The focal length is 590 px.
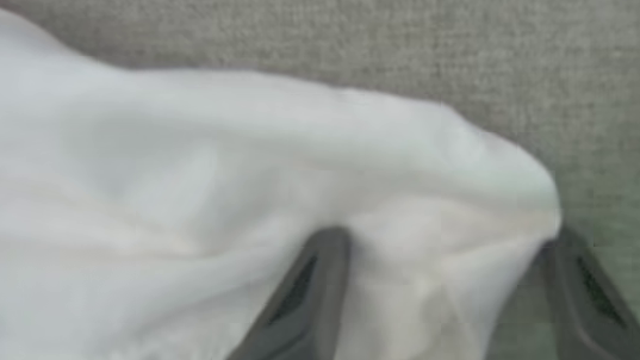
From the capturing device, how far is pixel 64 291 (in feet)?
0.303

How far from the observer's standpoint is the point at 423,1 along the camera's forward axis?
0.305 ft

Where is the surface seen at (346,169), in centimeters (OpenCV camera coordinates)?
(0.4, -0.2, 9.0)

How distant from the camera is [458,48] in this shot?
0.300 feet

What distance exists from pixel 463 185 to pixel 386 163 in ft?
0.040

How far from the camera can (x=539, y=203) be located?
0.087 m

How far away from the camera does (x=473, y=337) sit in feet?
0.300

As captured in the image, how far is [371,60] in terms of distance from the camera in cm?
9.6

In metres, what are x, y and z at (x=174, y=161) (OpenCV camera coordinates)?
(-0.021, -0.003, 0.091)

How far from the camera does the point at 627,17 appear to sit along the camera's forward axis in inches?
3.26

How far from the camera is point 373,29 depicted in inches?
3.78

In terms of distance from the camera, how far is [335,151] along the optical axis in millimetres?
89

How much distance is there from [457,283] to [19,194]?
2.67 inches

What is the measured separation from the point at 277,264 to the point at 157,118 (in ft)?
0.092

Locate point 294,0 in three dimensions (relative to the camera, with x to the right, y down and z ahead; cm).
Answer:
(-0.4, -3.0, 10.0)

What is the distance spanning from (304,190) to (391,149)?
16 millimetres
